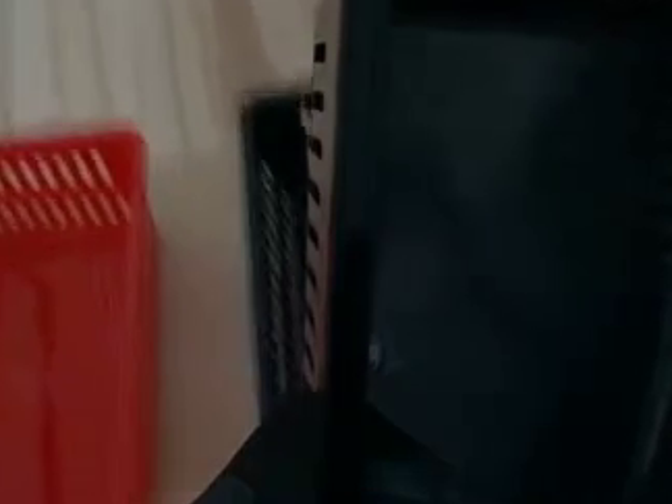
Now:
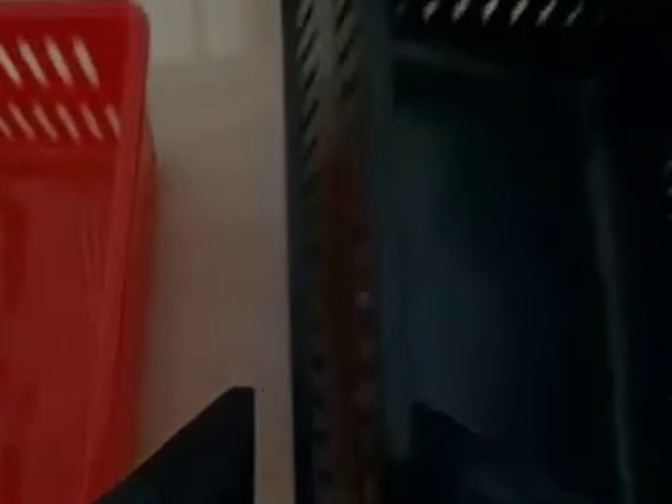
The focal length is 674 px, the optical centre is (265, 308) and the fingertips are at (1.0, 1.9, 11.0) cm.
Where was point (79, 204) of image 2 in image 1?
[96, 271]
